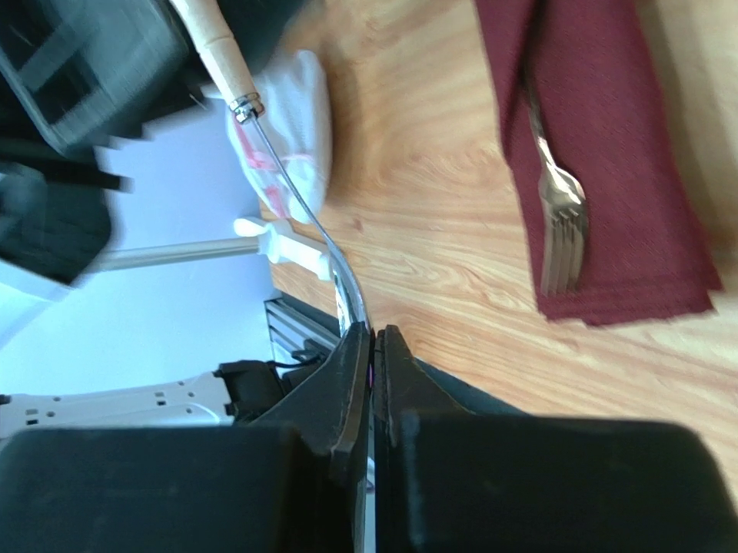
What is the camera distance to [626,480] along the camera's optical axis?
0.103 ft

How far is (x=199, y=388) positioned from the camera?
1.695 feet

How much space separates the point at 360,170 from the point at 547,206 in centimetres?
24.5

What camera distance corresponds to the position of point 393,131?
0.40 m

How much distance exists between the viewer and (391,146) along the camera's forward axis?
1.320 ft

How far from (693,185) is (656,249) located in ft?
0.11

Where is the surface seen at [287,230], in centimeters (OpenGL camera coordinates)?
(-10.8, 6.2, -65.8)

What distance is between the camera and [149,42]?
14.5cm

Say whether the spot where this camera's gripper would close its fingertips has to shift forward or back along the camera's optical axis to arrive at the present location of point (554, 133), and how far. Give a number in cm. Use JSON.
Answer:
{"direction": "forward", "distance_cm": 8.1}

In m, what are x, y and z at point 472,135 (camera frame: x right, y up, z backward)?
(0.066, 0.090, -0.313)

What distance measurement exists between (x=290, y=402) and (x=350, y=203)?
1.369ft

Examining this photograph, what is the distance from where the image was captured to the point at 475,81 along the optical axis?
0.30m

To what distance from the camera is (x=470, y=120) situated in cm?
31.2

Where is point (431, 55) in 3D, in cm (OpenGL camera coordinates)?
(4.3, 14.9, -33.3)

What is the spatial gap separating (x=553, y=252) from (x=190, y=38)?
0.18m

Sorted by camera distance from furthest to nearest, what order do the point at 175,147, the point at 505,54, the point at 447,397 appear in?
the point at 175,147 → the point at 505,54 → the point at 447,397

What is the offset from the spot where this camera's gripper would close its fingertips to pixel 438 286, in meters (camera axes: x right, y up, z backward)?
(0.054, 0.009, -0.236)

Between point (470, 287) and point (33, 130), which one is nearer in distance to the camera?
point (33, 130)

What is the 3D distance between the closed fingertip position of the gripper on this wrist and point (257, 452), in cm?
11.6

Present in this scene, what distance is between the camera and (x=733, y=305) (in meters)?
0.20

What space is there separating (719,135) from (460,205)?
6.62 inches

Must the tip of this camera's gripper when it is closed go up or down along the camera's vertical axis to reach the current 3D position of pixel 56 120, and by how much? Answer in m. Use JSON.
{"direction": "up", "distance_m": 0.073}

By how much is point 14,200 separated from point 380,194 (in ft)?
0.86

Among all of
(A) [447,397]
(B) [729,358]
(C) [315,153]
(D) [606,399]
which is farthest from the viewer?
(C) [315,153]

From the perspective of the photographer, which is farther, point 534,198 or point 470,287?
point 470,287

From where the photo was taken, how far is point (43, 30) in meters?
0.17

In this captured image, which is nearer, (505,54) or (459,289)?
(505,54)
